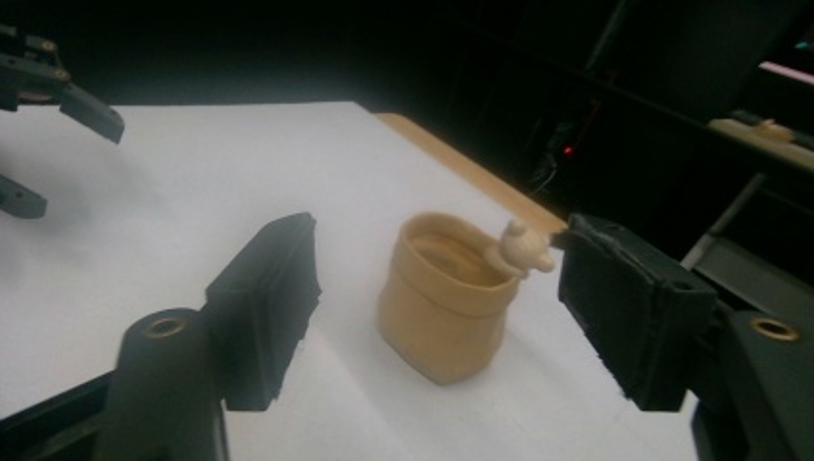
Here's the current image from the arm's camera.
**Would a 4.7 centimeters slot accommodate the cup at column 446, row 292 widthwise? Yes or no?**
No

